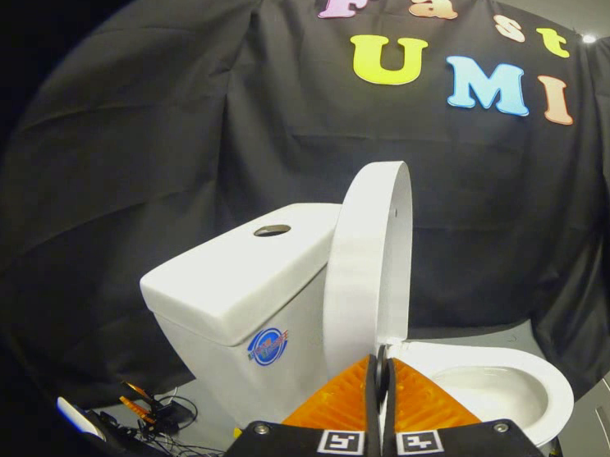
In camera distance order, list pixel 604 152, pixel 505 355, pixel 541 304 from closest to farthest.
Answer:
pixel 505 355 → pixel 604 152 → pixel 541 304

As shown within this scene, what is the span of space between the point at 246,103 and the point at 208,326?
1.09 m

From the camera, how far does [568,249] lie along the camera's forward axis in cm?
75.0

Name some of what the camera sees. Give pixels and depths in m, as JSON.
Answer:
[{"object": "toilet", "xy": [281, 313], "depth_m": 0.220}, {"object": "floor", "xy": [486, 335], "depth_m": 0.848}]

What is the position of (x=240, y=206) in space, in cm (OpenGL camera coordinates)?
(-27.0, 10.6, -109.8)

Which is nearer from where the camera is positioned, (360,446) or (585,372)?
(360,446)

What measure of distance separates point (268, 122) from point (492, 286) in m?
1.24

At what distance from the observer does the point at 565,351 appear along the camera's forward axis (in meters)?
0.59

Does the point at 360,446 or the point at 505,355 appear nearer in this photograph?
the point at 360,446

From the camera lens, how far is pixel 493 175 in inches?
33.18

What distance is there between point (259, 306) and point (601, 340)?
129.6cm

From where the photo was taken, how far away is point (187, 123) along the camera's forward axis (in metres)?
0.89

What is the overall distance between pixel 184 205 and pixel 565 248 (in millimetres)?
1597

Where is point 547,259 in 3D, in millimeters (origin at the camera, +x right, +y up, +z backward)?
(1048, -143, -822)

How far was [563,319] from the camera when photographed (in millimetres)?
688

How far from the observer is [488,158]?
838 millimetres

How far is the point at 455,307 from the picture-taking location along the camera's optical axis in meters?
0.98

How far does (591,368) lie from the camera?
43.1cm
